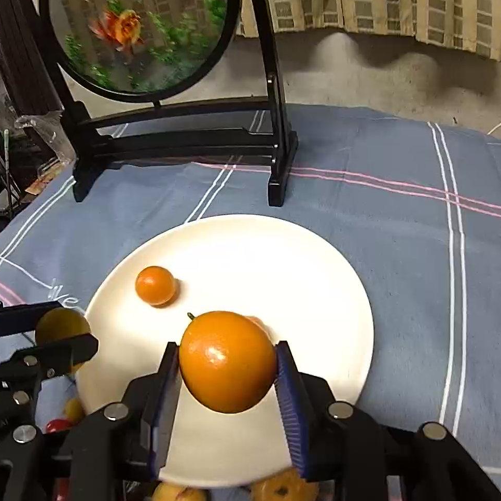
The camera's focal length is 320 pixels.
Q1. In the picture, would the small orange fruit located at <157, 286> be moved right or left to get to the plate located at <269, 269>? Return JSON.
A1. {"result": "right"}

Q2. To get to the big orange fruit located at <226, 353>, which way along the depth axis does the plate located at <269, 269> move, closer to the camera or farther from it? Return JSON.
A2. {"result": "closer"}

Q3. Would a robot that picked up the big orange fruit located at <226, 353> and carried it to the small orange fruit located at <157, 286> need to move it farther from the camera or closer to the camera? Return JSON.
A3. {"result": "farther"}

